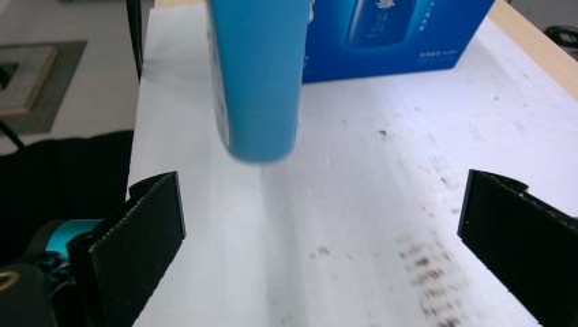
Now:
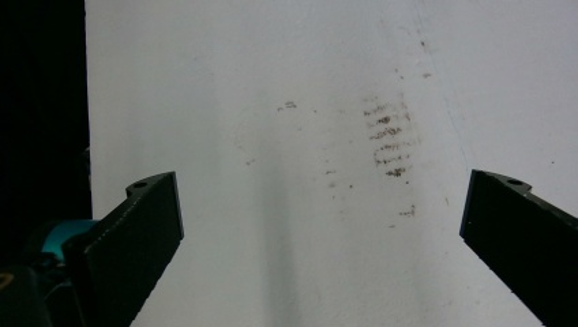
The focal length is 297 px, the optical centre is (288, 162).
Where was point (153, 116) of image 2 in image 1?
[183, 270]
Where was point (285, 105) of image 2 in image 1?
[318, 252]
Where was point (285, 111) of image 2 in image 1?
[318, 258]
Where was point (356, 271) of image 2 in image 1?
out of view
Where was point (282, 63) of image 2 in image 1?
[311, 208]
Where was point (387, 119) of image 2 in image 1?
[426, 260]
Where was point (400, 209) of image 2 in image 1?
out of view
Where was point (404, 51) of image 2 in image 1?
[427, 188]
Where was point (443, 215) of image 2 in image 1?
out of view
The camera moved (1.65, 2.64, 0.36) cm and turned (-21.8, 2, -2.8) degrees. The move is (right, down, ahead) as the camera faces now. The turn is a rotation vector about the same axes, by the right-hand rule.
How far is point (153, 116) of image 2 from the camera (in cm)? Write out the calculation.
Match in image 1: (183, 270)
Lens distortion: small
Without the rotation = (183, 270) rotated by (21.8, -2, 2.8) degrees = (175, 148)
Disparity in y = 148 − 116 = 32 px
Pixels from centre = 148 − 162 = -14 px
Depth = (focal length × move down − pixels from centre × move ahead) / disparity = (297 × 2.64 − (-14) × 0.36) / 32 = (784.08 − (-5.04)) / 32 = 789.12 / 32 = 24.7 cm
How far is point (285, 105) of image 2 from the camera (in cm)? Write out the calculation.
Match in image 1: (318, 252)
Lens distortion: small
Without the rotation = (318, 252) rotated by (21.8, -2, 2.8) degrees = (305, 137)
Disparity in y = 137 − 105 = 32 px
Pixels from centre = 137 − 162 = -25 px
Depth = (focal length × move down − pixels from centre × move ahead) / disparity = (297 × 2.64 − (-25) × 0.36) / 32 = (784.08 − (-9)) / 32 = 793.08 / 32 = 24.8 cm
